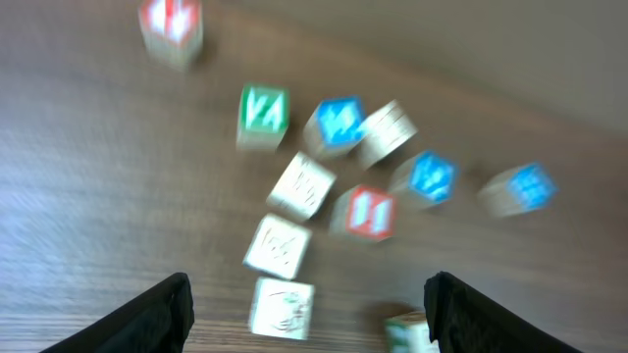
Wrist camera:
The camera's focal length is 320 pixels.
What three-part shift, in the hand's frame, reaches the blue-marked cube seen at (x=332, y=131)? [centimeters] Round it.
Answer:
Right 1 cm, then up 0 cm, then forward 14 cm
